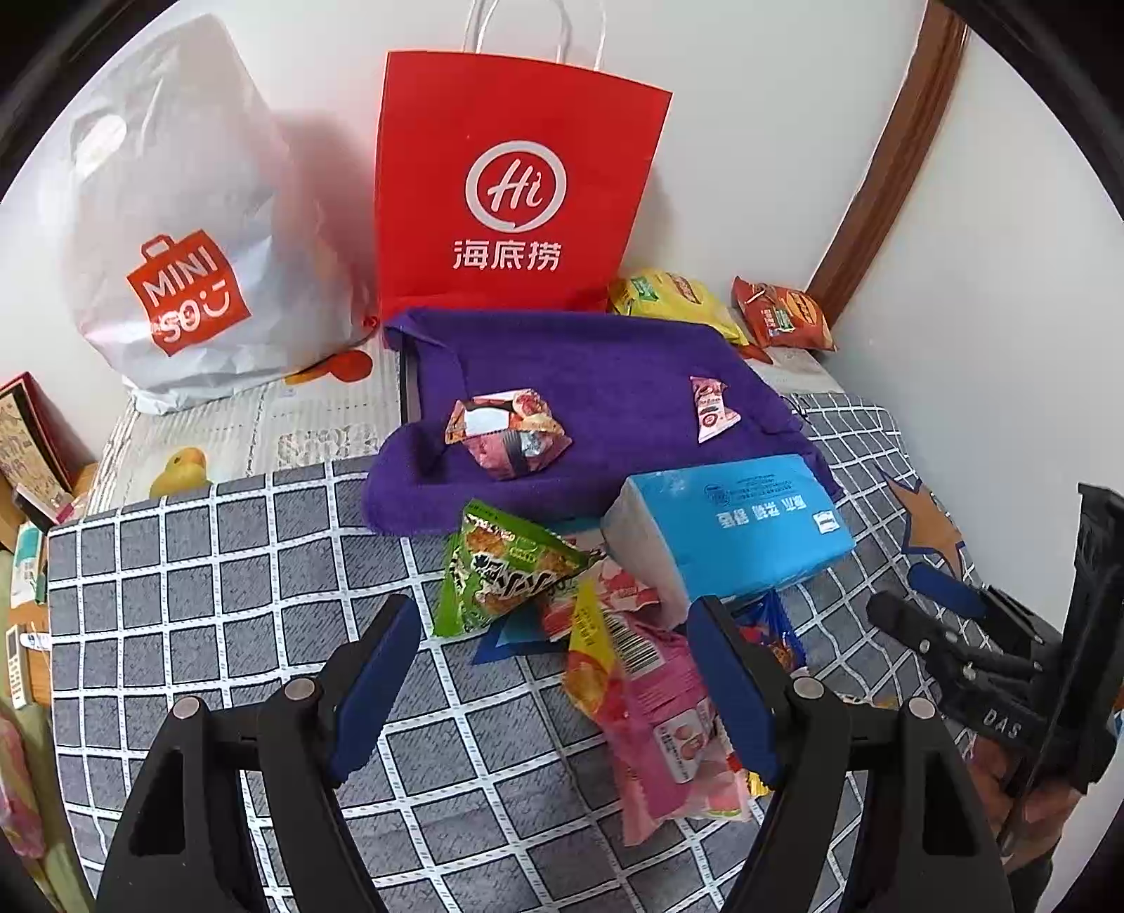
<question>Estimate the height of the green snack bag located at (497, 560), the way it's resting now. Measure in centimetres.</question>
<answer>6.6 centimeters</answer>
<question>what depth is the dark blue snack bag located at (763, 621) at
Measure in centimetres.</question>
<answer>22.0 centimeters</answer>
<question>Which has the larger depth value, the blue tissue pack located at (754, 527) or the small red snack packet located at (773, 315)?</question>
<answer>The small red snack packet</answer>
